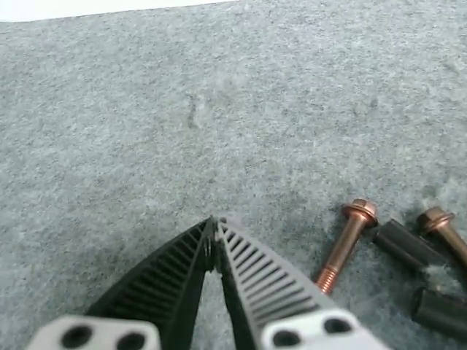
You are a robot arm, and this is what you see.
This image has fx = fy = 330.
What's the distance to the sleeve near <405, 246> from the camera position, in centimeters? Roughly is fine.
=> 17 centimeters
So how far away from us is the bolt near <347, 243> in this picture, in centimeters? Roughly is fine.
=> 18 centimeters
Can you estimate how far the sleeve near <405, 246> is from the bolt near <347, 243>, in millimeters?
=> 28 millimeters
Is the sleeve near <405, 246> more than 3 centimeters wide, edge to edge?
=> no
